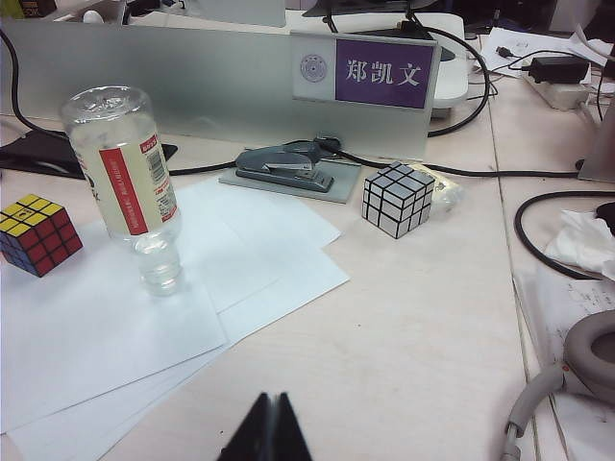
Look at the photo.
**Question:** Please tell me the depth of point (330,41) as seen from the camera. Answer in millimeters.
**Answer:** 547 millimeters

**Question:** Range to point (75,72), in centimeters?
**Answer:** 68 centimeters

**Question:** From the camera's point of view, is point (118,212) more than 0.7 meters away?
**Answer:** no

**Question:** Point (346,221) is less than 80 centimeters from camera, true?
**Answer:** yes

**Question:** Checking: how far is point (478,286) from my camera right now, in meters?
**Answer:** 0.45 meters

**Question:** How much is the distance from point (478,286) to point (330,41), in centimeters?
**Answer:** 34 centimeters

